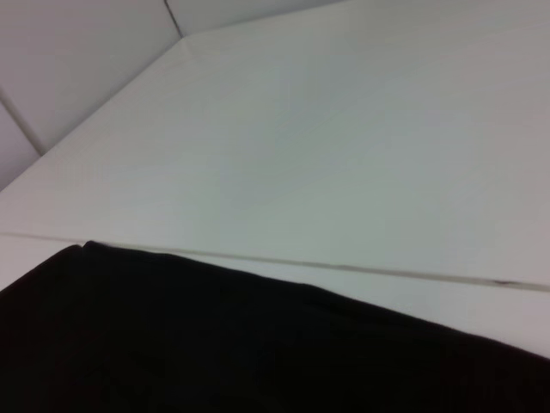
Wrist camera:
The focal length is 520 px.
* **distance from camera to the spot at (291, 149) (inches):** 22.5
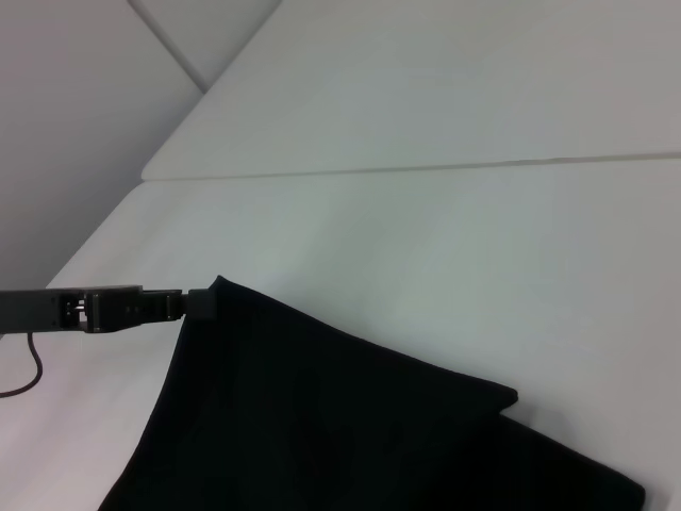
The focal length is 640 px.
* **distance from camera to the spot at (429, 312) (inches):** 15.5
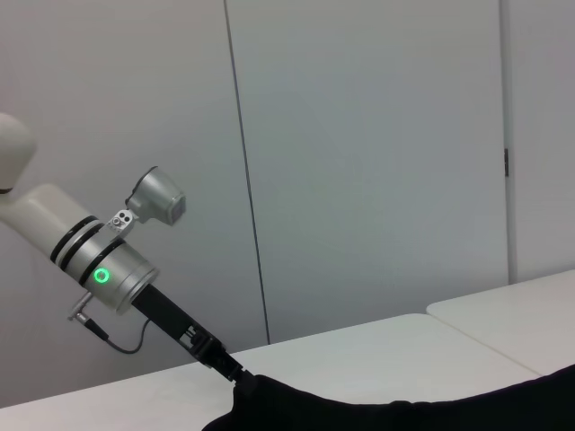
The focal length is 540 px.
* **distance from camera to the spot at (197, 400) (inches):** 23.7
